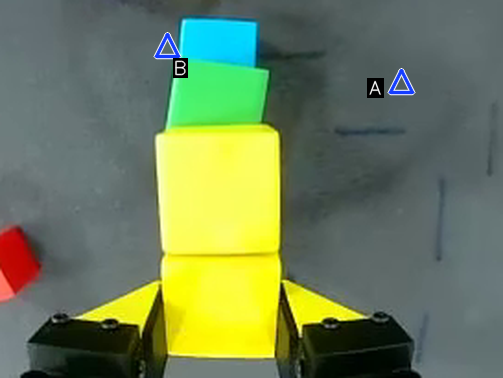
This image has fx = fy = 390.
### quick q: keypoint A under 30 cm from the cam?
yes

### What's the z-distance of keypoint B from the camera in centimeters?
about 16.8 cm

